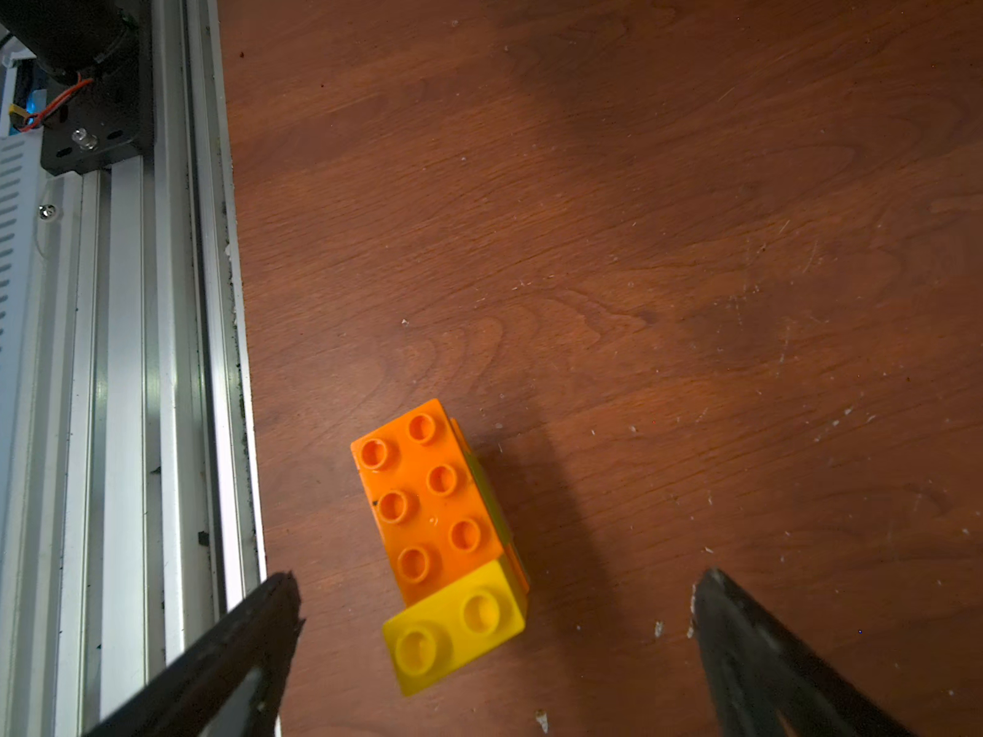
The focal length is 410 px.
**So, is the seated yellow brick near <454, 625> more than 50 mm away from the straight line the gripper's pointing along?**
no

**Seen in this image, does the gripper lie right or left of the orange block near <442, 530>?**
right

